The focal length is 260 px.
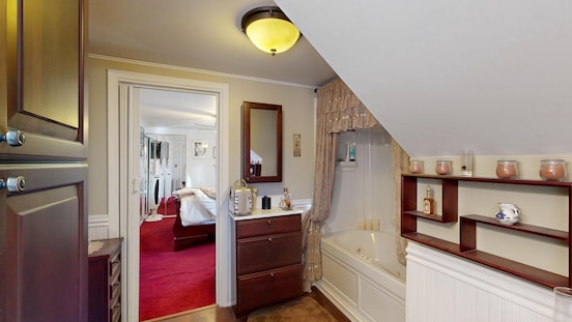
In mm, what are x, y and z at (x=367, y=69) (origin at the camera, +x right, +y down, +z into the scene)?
(380, -423, 1198)

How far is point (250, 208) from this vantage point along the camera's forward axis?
8.10 ft

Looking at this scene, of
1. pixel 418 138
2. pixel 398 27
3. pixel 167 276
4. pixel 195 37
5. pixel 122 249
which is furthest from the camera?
pixel 167 276

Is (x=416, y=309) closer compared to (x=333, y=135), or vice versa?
(x=416, y=309)

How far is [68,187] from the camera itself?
83 centimetres

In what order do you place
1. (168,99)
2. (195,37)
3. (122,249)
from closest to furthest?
(195,37) → (122,249) → (168,99)

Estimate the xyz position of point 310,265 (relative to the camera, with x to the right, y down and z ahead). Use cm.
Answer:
(27, 113, 284)

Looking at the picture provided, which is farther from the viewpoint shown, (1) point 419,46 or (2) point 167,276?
(2) point 167,276

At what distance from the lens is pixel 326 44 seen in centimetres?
119

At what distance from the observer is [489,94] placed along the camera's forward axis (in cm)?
96

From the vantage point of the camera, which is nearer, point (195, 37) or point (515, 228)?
point (515, 228)

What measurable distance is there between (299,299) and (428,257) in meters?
1.66

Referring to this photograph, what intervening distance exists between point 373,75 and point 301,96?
1827 mm

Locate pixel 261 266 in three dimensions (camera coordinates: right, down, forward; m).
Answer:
(-0.21, 0.95, 2.40)

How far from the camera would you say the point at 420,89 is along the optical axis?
3.69ft

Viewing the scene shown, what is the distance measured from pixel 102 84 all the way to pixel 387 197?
299 centimetres

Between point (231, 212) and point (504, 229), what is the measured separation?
2.09 meters

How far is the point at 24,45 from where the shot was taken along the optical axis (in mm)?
599

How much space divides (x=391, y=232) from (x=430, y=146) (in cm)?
187

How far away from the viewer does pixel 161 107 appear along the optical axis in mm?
4444

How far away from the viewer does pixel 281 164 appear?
2.85 m

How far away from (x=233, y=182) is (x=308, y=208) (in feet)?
2.93

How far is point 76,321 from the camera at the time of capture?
83cm
